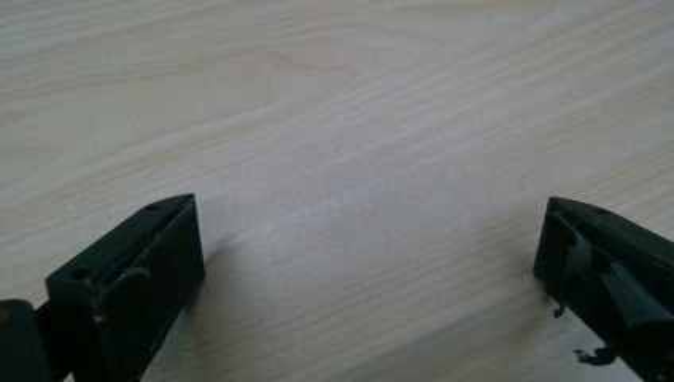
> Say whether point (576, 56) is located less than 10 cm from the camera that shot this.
no
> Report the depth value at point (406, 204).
11.0 cm
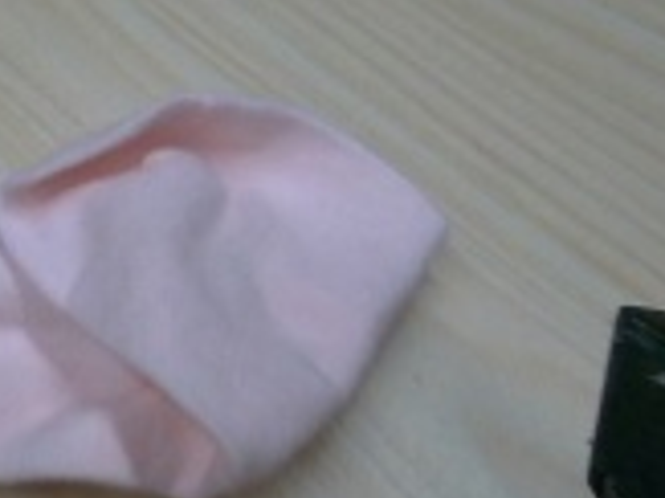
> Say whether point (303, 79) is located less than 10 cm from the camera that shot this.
no
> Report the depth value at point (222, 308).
16.0 cm
